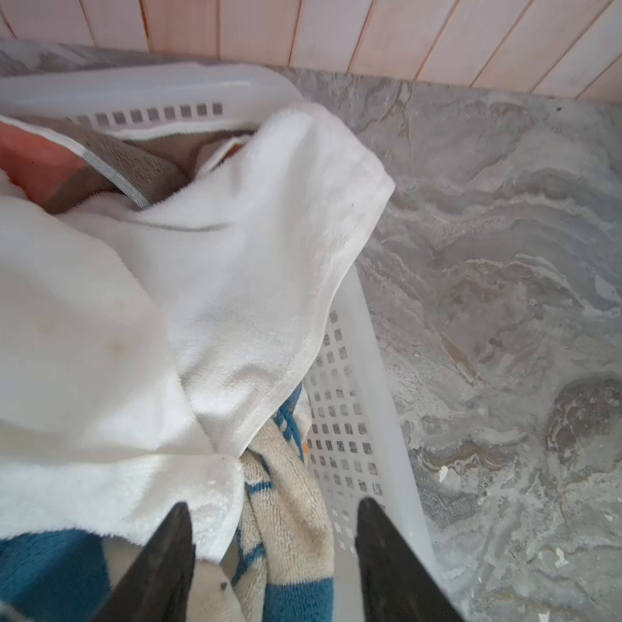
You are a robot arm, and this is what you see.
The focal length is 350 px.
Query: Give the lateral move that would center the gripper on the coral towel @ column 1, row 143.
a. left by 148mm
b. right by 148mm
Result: a.
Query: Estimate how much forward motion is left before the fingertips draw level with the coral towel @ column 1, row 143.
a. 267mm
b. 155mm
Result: b.
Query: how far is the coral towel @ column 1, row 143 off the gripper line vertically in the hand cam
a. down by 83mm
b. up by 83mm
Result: b.
